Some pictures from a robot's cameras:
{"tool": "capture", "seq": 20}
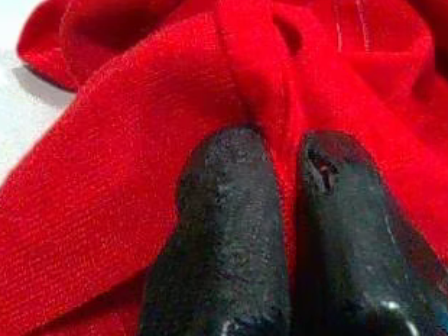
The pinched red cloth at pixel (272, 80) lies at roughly 96 millimetres from the camera.
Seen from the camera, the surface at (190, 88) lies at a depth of 102 millimetres.
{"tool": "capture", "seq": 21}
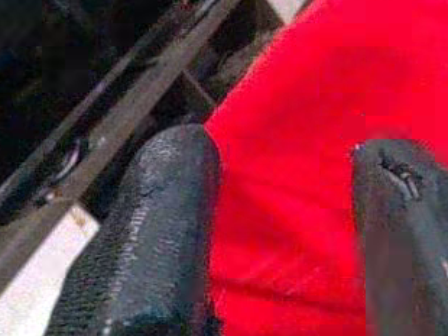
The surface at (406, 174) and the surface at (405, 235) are 10 millimetres apart.
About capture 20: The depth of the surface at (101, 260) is 111 millimetres.
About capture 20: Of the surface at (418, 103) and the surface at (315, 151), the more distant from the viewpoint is the surface at (418, 103).
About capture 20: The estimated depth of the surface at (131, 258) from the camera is 108 millimetres.
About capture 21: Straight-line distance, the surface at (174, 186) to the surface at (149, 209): 6 millimetres.
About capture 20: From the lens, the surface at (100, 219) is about 111 millimetres away.
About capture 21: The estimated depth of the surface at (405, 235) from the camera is 72 millimetres.
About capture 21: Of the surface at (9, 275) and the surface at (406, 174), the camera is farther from the surface at (9, 275).
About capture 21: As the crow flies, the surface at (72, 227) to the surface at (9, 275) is 168 millimetres.
